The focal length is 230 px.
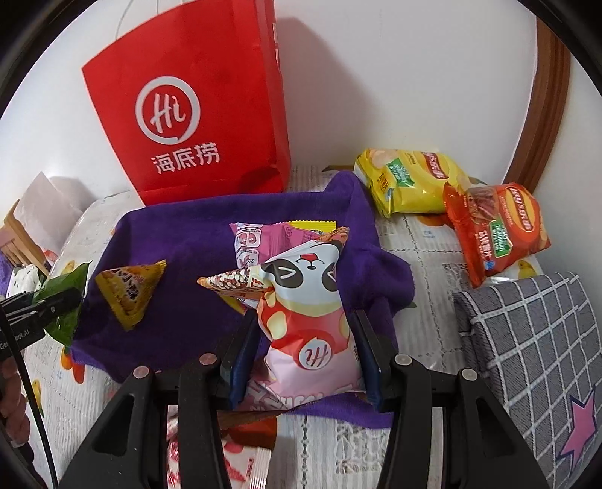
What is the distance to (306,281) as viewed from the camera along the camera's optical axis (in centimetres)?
8.4

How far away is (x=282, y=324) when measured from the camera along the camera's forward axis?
0.08 meters

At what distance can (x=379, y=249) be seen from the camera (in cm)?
19.8

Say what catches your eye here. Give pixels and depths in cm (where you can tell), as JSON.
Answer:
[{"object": "pink-and-red panda-printed snack bag", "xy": [309, 320], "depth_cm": 7.7}, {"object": "pink star", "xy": [582, 427]}, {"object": "red crisp packet", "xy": [497, 230], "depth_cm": 19.5}, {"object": "yellow crisp packet", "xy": [410, 181], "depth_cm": 24.6}]

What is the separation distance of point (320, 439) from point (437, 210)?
289 millimetres

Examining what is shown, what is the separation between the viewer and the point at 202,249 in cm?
25.3

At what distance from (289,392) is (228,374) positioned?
0.074 feet

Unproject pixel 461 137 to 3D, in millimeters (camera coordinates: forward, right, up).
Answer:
(303, 276, 212)

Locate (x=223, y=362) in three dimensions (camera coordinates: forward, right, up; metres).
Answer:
(0.073, -0.029, -0.038)

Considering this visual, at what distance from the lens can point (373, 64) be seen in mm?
233

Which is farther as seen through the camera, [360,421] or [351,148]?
[351,148]

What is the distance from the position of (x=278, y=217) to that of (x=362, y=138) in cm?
20.0

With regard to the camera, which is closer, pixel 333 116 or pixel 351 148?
pixel 333 116

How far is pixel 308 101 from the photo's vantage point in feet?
0.93

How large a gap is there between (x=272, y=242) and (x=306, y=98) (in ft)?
0.79

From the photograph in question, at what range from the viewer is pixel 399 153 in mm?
270

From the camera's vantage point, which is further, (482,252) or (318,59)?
(318,59)

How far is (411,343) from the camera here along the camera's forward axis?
0.595ft
